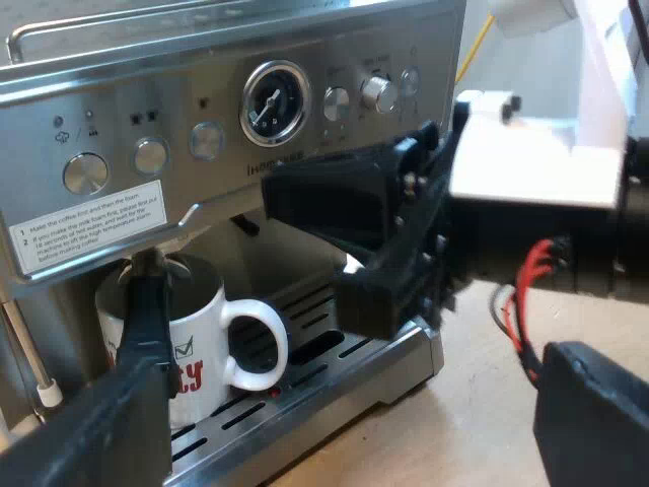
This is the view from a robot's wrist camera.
what is distance of the drip tray at (401,355) to the camera
In mm, please. Format: JSON
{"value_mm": 498}
what is distance of the spot at (579,450) to the camera
In mm, please. Format: JSON
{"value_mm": 103}
what is distance of the white mug at (198,350) to the camera
In mm, please. Format: JSON
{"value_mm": 394}
what is distance of the spot at (374,38) to the camera
In mm, please. Format: JSON
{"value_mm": 348}
what is distance of the white sticker at (91,228) to the camera
In mm, please. Format: JSON
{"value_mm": 281}
